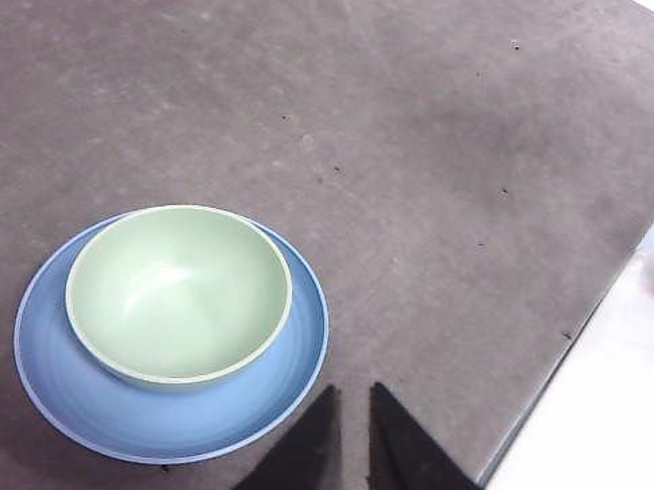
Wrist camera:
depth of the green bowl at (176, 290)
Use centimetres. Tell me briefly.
Along the camera's viewing axis, the green bowl at (176, 290) is 45.8 centimetres out.

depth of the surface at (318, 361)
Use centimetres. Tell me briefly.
Along the camera's viewing axis, the surface at (318, 361) is 41.7 centimetres out.

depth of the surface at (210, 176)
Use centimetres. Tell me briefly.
Along the camera's viewing axis, the surface at (210, 176) is 54.1 centimetres out.

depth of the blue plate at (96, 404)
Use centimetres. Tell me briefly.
Along the camera's viewing axis, the blue plate at (96, 404) is 39.1 centimetres out.

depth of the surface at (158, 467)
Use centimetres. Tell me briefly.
Along the camera's viewing axis, the surface at (158, 467) is 38.2 centimetres out.

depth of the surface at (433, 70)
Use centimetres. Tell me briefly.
Along the camera's viewing axis, the surface at (433, 70) is 70.0 centimetres out.

